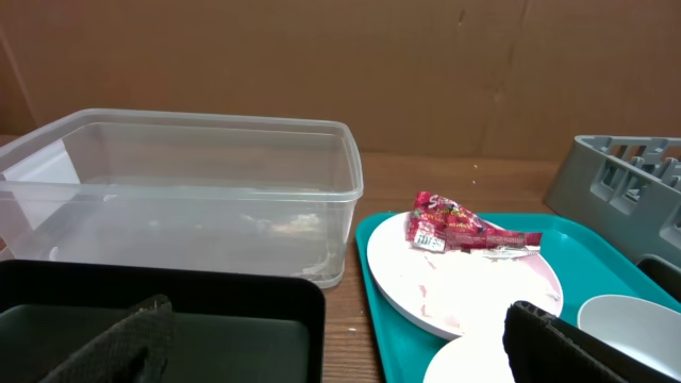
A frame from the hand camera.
Relative to the white bowl located at x=625, y=320, is steering to the left a move away from or toward it?
A. toward B. away from
B
Compared with panning right, does panning the camera left carry less or more chance of the white bowl located at x=625, y=320 blocking the middle of the view?
A. more B. less
B
